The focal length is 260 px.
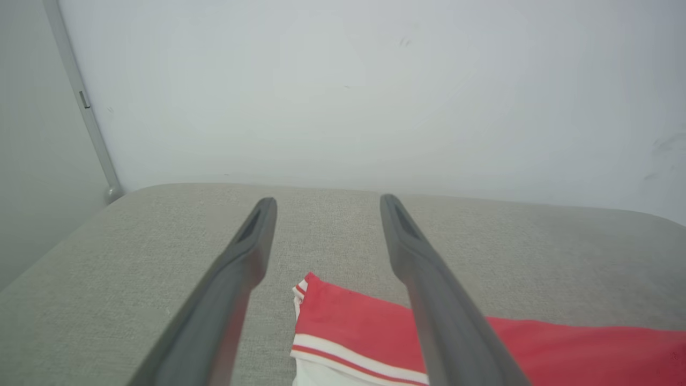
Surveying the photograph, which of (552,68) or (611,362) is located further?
(552,68)

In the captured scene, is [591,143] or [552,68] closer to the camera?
[552,68]

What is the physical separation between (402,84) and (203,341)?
0.568 meters

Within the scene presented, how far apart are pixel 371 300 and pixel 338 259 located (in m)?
0.074

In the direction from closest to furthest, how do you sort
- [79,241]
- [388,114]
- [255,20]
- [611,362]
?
[611,362], [79,241], [255,20], [388,114]

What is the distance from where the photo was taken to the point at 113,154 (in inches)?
24.52

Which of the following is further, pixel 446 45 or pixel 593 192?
pixel 593 192

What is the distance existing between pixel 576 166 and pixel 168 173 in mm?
1031

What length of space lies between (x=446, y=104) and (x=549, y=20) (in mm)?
242

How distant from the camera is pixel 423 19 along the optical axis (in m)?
0.489

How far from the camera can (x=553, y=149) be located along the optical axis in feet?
2.034

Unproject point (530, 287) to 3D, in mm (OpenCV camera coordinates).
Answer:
(219, 120, 296)

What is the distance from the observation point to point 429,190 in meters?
0.666

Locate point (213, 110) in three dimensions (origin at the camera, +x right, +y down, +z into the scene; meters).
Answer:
(-0.281, -0.163, 0.572)

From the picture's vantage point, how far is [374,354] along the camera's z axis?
215 millimetres

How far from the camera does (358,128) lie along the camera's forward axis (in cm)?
59.0

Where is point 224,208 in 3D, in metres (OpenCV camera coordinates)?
(-0.177, 0.037, 0.399)

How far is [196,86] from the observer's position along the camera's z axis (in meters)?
0.545

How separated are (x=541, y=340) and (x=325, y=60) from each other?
1.751 ft

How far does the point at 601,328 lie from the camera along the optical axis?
24.9 cm

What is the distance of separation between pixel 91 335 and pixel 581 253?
57.5cm

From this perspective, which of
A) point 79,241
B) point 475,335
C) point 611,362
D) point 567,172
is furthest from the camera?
point 567,172

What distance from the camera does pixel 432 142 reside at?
0.605 m
